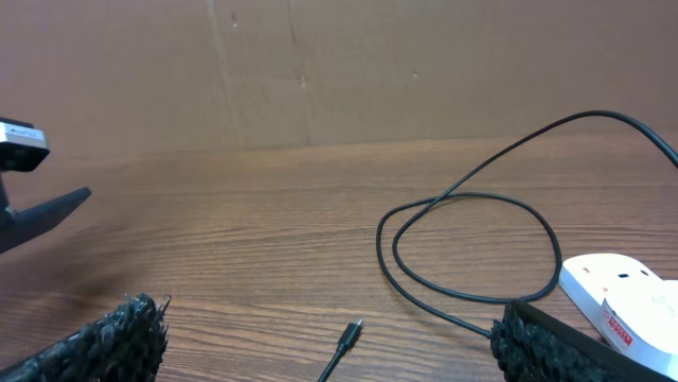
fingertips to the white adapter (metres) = 0.267
